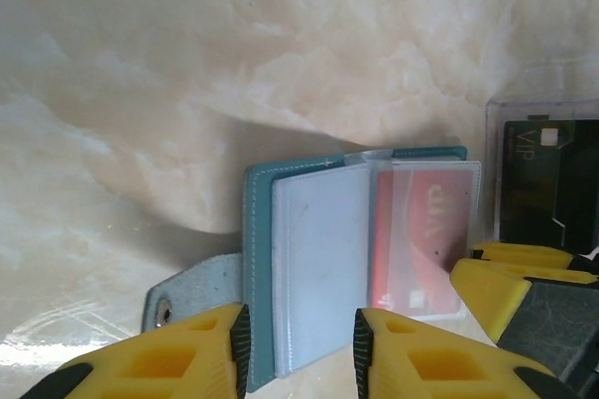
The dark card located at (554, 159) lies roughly 9 inches from the fingertips.
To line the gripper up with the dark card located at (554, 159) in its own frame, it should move 6 inches to the right and 1 inch down.
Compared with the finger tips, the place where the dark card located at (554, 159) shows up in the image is higher.
